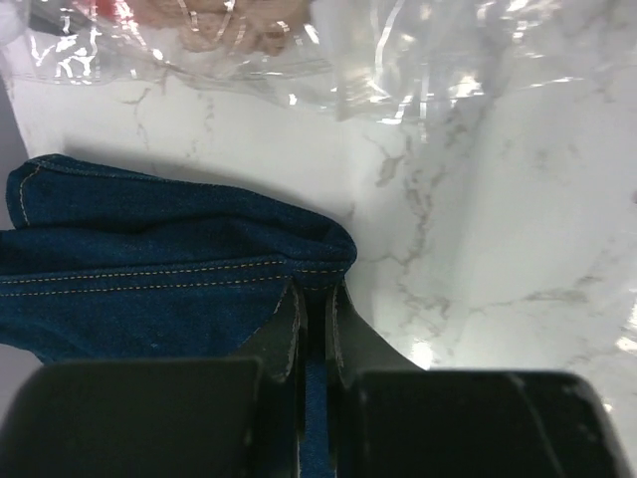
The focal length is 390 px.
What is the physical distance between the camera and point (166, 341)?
174mm

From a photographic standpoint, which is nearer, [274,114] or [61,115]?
[274,114]

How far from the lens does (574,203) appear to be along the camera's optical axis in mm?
109

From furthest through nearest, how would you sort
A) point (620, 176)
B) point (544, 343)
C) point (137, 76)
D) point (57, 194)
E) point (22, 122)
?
point (22, 122) → point (57, 194) → point (137, 76) → point (544, 343) → point (620, 176)

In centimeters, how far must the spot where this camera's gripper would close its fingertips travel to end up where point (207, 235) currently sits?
5.3

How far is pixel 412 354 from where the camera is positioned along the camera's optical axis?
0.158m

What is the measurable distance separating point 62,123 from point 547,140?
0.222 metres

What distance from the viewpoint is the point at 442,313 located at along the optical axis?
0.143 metres

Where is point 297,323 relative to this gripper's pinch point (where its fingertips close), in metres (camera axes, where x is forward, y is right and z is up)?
(-0.049, -0.005, -0.003)

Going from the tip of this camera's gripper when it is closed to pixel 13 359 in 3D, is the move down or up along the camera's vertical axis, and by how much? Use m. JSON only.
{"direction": "down", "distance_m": 0.075}

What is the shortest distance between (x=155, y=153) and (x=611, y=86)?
17.0cm

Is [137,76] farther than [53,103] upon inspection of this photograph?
No

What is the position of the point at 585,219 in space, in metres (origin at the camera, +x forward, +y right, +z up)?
(0.109, 0.074, 0.006)

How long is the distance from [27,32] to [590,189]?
0.802ft

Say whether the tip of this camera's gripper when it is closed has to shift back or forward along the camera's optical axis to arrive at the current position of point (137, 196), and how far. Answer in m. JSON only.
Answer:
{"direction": "forward", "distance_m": 0.024}

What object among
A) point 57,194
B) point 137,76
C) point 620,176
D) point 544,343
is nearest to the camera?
point 620,176

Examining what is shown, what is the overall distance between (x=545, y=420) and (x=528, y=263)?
0.334ft

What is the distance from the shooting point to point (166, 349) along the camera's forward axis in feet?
0.575

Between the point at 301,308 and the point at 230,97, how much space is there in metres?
0.086

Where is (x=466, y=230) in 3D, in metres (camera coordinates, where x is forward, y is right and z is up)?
(0.126, 0.046, 0.003)

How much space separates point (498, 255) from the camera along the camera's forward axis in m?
0.125

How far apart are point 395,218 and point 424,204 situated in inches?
0.46

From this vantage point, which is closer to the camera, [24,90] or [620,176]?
[620,176]

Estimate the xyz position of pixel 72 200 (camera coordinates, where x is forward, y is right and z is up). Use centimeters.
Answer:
(18.4, -12.0, 1.9)

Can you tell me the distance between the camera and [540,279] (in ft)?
0.399

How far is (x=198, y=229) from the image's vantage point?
0.164 meters

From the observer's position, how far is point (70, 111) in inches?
7.63
